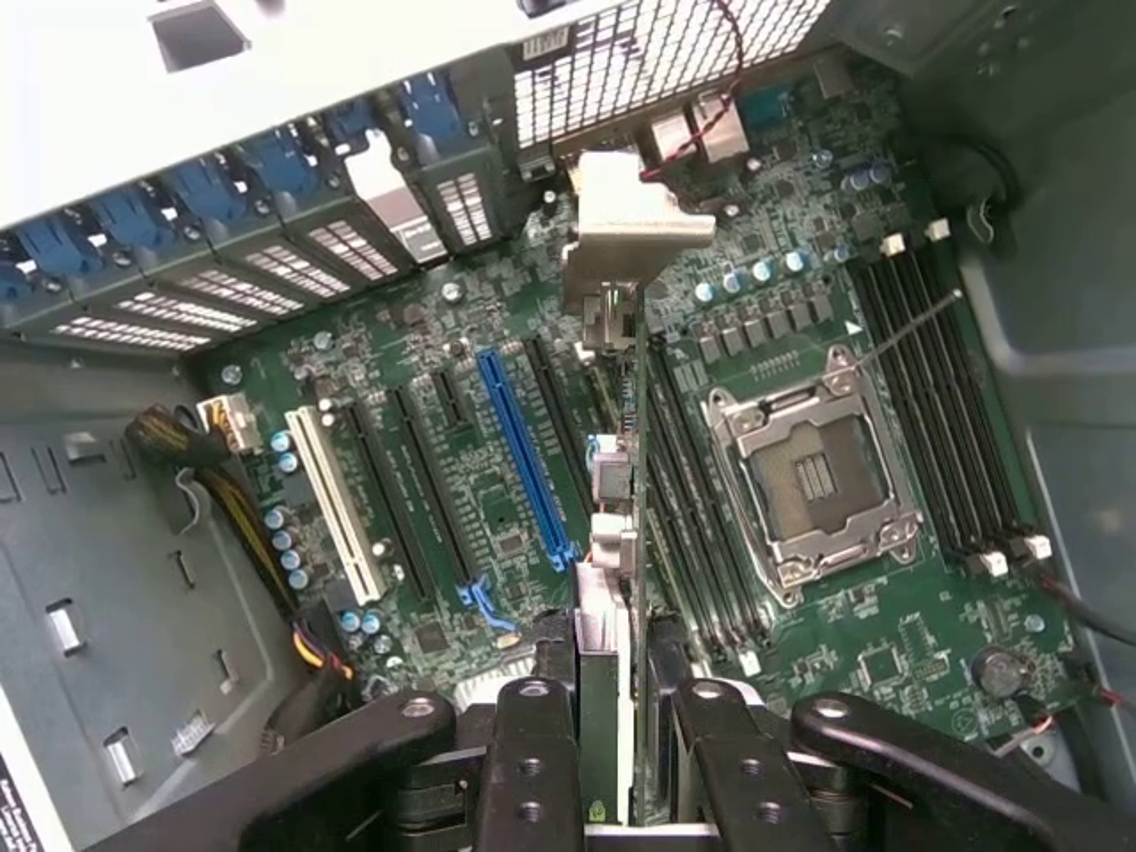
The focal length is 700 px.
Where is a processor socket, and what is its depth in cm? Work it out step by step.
Position in the image: (819, 487)
Opposite edges: (782, 392), (847, 567)
Apparent span = √((847 − 782)² + (567 − 392)²) = 187 px
Actual span ≈ 8.2 cm
Distance = focal length × actual span ÷ apparent span = 700 × 8.2 ÷ 187 = 30.7 cm
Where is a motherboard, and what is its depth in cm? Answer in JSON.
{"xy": [448, 400], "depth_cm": 29.0}
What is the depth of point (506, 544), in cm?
30.3
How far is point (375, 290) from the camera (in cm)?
29.8
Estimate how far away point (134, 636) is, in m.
0.207
